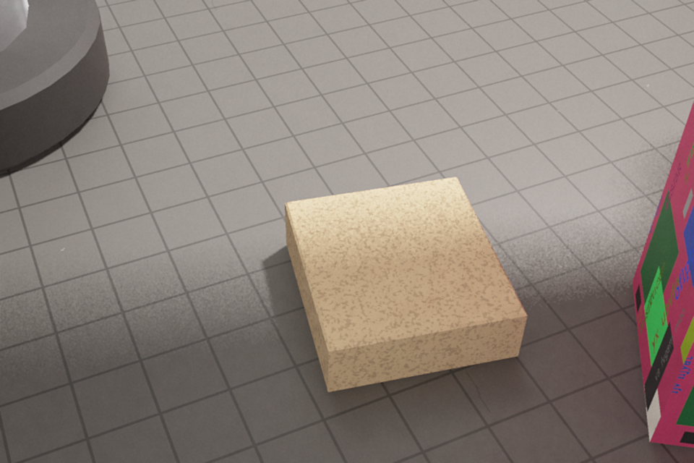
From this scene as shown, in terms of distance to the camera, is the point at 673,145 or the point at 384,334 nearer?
the point at 384,334

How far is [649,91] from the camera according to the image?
425 mm

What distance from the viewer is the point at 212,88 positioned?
1.379 ft

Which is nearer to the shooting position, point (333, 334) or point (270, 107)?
point (333, 334)

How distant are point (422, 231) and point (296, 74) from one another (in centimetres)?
14.0

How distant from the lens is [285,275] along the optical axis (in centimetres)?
33.5

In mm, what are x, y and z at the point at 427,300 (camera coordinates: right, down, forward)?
(26, 23, 298)

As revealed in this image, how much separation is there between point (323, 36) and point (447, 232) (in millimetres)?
172

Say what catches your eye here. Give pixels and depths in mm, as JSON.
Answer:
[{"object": "box", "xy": [400, 283], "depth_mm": 303}]

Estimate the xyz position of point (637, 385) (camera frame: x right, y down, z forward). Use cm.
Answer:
(9.6, 5.1, 30.2)

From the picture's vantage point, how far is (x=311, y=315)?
0.31 metres

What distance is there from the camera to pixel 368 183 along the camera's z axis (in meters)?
0.37

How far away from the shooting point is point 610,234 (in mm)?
354

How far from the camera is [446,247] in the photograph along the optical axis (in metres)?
0.32

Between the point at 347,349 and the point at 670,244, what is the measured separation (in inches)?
4.21

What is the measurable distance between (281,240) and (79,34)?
0.13 m

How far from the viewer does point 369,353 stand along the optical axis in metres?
0.29
